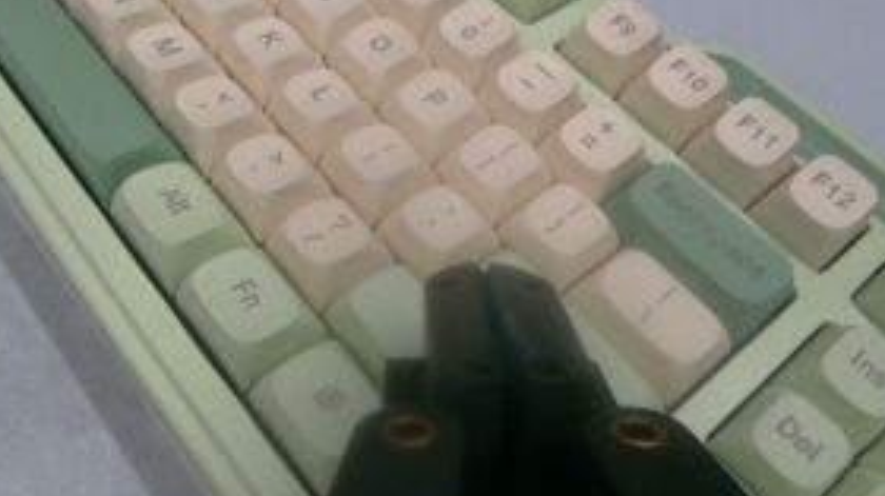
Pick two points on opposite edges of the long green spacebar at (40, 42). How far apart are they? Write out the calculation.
Real size ≈ 1.7 cm
Edges: (3, 70), (71, 19)
Size in pixels = √((71 - 3)² + (70 - 19)²) = 85 px
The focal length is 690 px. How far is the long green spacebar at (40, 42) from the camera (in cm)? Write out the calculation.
Depth = focal length · real size / size in pixels = 690 · 1.7 / 85 = 13.8 cm
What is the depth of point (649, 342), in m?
0.120
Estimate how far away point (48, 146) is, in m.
0.134
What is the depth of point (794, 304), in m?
0.132
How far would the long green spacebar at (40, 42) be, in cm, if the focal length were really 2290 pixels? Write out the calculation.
Depth = focal length · real size / size in pixels = 2290 · 1.7 / 85 = 45.8 cm
